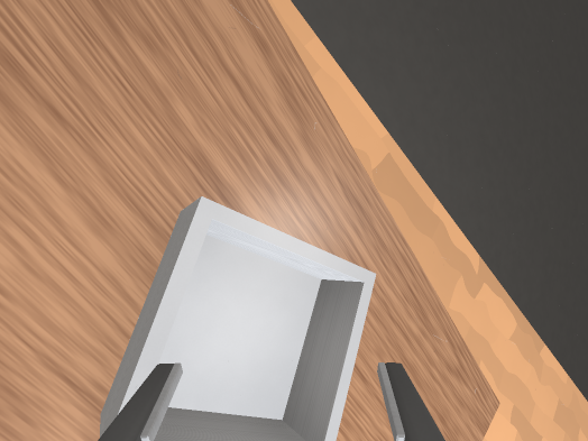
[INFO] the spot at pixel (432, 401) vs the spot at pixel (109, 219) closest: spot at pixel (109, 219)
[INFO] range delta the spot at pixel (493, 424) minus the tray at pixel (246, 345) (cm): 11.9
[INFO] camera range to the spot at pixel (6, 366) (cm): 14.2
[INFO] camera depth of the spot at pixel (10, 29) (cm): 16.1
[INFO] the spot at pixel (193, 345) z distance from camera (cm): 17.7
